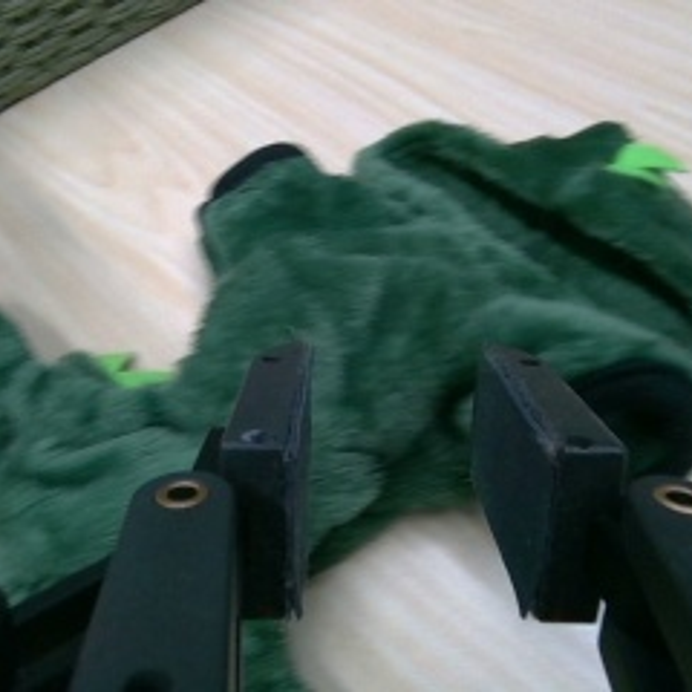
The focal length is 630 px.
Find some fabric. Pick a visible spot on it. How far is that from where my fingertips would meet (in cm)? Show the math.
Where the fingertips would meet: pixel (380, 382), depth: about 11.2 cm
Fabric: pixel (482, 240), depth: about 19.3 cm
Ahead = object depth - fingertip depth = 19.3 - 11.2 = 8.1 cm
Right of the fingertips: about 3.8 cm
Down from the fingertips: about -3.9 cm
Straight-line distance = sqrt(ahead^2 + right^2 + down^2) = sqrt(8.1^2 + 3.8^2 + (-3.9)^2) = 9.8 cm
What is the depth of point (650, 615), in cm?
6.1
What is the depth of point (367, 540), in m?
0.18
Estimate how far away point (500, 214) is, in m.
0.21
